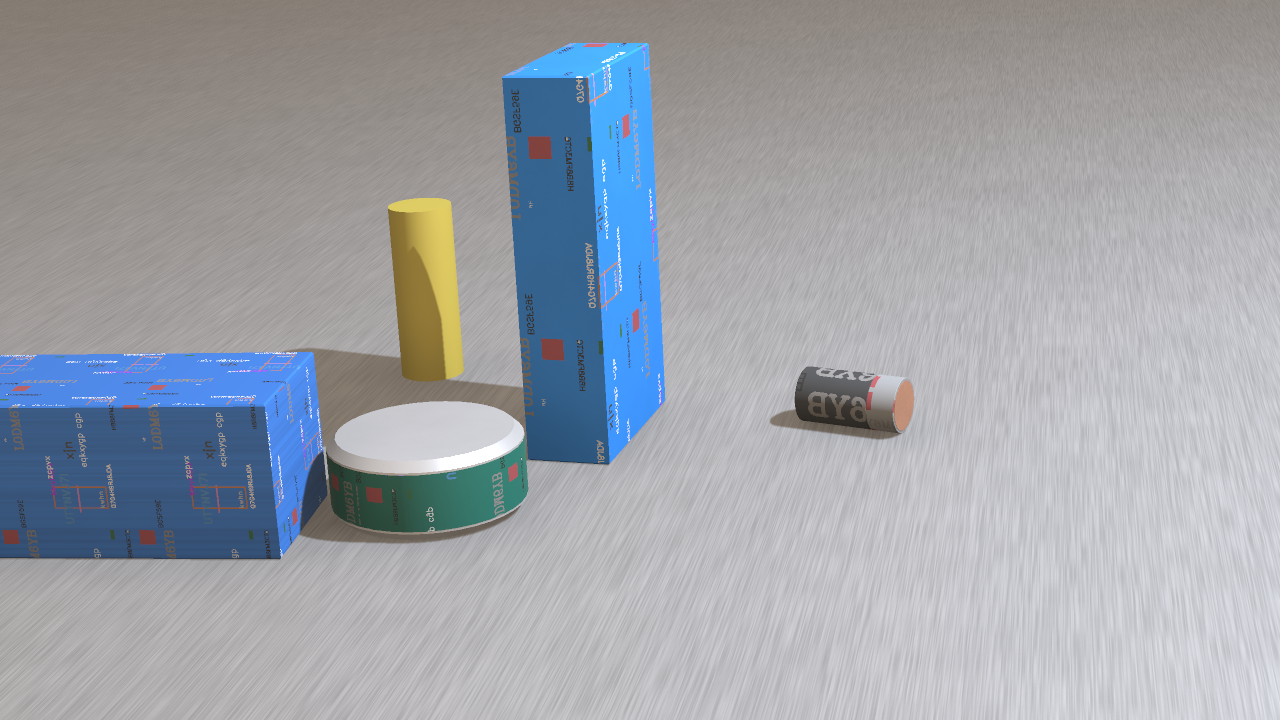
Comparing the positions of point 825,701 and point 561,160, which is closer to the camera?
point 825,701

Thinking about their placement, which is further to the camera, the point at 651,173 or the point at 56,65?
the point at 56,65

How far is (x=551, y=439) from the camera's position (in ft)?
3.07

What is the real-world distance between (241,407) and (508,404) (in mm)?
219

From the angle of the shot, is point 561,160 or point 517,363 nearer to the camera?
point 561,160

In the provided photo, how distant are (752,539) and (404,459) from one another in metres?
0.15

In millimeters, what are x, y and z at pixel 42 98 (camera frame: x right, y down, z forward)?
(-577, -252, 1989)

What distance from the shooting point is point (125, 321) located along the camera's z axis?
1.21 metres

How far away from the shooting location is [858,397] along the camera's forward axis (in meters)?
0.95

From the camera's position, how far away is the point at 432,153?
163.9 centimetres

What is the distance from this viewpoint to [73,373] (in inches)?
34.55

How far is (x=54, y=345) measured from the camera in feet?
3.82

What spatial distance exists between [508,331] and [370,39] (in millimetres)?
1189

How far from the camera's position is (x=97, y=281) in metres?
1.30

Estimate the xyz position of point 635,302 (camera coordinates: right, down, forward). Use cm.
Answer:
(-0.2, -2.7, 96.0)

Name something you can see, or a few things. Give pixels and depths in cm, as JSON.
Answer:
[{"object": "cylinder", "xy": [426, 289], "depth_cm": 105.1}, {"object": "box", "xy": [585, 248], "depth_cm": 90.4}]

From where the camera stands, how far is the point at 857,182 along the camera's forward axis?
4.804ft

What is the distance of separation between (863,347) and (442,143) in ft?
2.21
